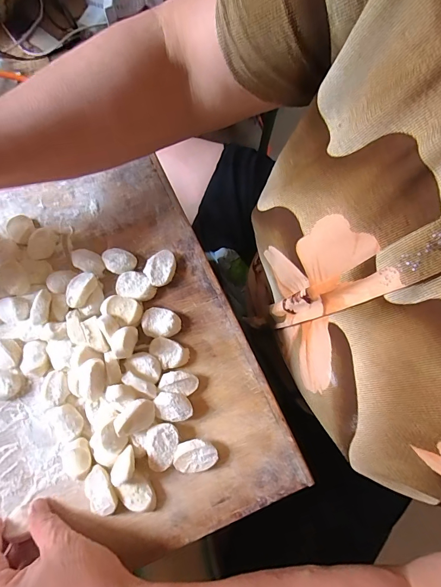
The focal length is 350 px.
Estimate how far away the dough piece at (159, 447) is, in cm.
28.6
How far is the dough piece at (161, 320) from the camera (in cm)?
30.7
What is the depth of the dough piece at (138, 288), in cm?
31.8
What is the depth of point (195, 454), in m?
0.276
